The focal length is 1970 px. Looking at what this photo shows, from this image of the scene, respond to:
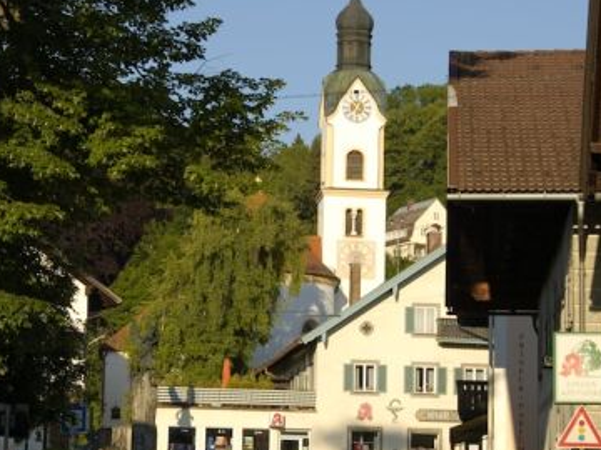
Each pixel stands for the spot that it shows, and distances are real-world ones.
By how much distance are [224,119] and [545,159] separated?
7.28 metres

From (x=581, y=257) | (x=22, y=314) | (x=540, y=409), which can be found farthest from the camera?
(x=540, y=409)

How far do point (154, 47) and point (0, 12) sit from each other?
2.19 m

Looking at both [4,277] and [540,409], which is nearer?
[4,277]

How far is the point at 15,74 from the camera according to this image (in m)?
23.9

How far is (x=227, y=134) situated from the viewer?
2559 centimetres

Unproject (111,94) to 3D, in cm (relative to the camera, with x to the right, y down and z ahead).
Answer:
(-230, -159, 2385)

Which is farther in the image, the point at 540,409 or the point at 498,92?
the point at 540,409

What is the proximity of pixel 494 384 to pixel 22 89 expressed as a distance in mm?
22865

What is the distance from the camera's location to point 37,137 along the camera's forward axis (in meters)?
23.3

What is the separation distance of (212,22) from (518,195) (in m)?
6.90

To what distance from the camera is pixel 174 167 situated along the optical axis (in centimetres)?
2524

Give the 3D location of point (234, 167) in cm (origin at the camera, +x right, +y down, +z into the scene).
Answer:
(-86, -75, 2568)

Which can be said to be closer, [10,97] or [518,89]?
[10,97]

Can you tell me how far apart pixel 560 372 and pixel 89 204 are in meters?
7.08

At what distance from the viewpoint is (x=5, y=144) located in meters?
22.7

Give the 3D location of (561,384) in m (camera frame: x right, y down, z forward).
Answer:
(3.63, 2.22, 27.30)

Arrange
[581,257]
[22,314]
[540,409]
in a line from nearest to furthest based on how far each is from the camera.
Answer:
[22,314]
[581,257]
[540,409]

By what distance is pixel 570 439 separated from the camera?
2739 cm

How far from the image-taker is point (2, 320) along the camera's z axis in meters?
22.8

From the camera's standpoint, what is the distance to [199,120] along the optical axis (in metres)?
25.3

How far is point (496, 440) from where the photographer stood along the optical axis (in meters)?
44.7

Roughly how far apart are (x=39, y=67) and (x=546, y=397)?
650 inches
